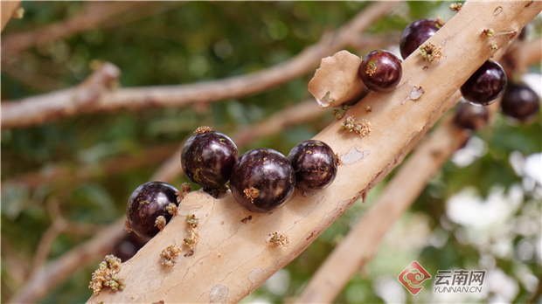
1. how wide the dried flower remnant at (107, 275) is? Report lengths in m. Roughly is fine.
0.01 meters
2. The dark purple fruit at (262, 180) less wide than 0.05 meters? (yes/no)
yes
